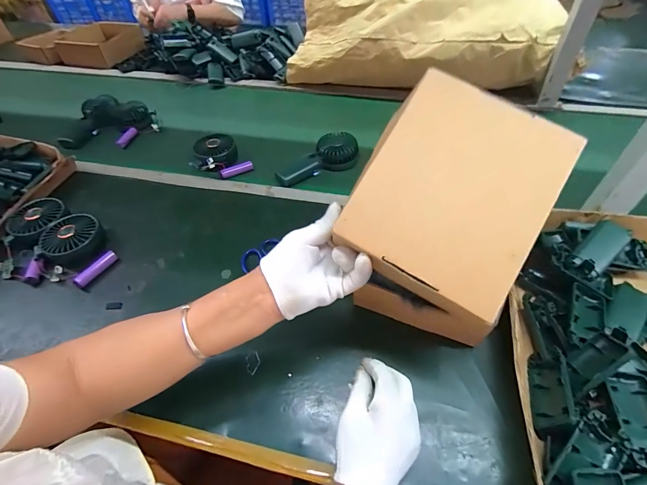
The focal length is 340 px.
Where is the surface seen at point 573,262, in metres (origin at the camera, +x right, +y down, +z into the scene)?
(0.332, 0.027, 0.451)

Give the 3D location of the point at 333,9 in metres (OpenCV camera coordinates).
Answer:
(0.025, -0.600, 0.872)

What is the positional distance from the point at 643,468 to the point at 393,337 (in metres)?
0.266

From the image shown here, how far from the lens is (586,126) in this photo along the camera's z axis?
2.591ft

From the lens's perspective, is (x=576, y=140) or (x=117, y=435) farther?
(x=117, y=435)

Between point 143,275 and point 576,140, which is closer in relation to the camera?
point 576,140

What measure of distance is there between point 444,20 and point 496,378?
801 mm

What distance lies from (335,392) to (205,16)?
1.411 meters

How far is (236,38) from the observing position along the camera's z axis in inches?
38.97

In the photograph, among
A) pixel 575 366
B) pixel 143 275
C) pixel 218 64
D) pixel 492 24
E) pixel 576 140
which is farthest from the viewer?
pixel 218 64

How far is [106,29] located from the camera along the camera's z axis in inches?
44.00

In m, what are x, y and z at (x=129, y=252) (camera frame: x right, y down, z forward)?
(-0.324, 0.017, 0.565)

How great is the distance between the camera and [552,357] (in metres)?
0.398

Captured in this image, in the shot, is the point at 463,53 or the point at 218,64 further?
the point at 218,64

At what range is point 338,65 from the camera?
855mm

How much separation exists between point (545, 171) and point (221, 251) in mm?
466

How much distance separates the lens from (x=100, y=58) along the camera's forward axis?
1.027 meters

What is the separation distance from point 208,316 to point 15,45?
132.0 centimetres

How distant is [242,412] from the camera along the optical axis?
0.409m

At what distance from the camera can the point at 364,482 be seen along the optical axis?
32.0cm

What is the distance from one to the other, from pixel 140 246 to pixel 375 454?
1.564ft

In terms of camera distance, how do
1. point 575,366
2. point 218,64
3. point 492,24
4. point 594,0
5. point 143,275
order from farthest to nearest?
point 218,64 > point 492,24 > point 594,0 > point 143,275 > point 575,366

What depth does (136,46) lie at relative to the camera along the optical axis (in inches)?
42.02
